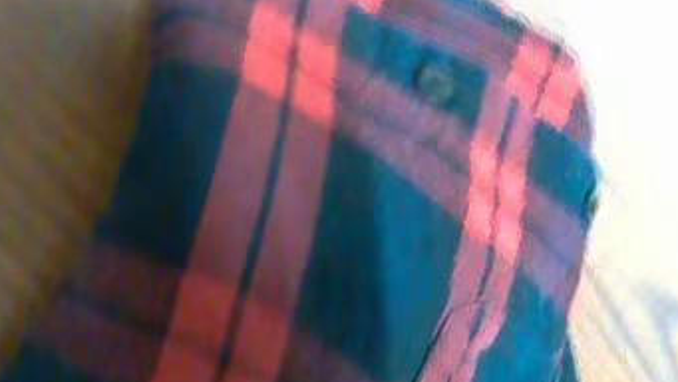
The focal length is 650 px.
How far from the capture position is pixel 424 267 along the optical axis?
185 millimetres

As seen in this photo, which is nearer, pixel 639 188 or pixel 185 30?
pixel 185 30

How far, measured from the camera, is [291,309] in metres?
0.154

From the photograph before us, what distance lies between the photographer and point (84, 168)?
186 mm

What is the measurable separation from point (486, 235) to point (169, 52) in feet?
0.354

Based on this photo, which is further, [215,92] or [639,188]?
[639,188]

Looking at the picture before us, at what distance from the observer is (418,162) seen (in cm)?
19.1

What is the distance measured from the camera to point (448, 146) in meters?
0.200

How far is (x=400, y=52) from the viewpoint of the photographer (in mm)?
202

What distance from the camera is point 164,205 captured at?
15.1 centimetres

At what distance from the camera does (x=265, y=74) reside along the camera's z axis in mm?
172

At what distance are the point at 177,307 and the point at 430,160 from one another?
0.290 ft

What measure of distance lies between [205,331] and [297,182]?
44 mm

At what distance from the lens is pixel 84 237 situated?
180 millimetres

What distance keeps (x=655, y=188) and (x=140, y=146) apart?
372mm

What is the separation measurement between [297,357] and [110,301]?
4.6cm

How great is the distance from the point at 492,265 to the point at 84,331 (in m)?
0.123

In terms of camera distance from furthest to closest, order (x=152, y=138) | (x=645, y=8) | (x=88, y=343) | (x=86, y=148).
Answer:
(x=645, y=8) > (x=86, y=148) > (x=152, y=138) > (x=88, y=343)

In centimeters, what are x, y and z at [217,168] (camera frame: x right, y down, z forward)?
(-3.0, -0.5, 15.5)

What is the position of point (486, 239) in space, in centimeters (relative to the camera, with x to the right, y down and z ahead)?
(4.4, 1.5, 20.4)

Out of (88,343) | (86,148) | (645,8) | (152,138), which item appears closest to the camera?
(88,343)

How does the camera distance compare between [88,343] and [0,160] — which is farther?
[0,160]

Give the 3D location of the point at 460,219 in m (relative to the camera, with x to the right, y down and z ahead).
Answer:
(0.035, 0.009, 0.197)
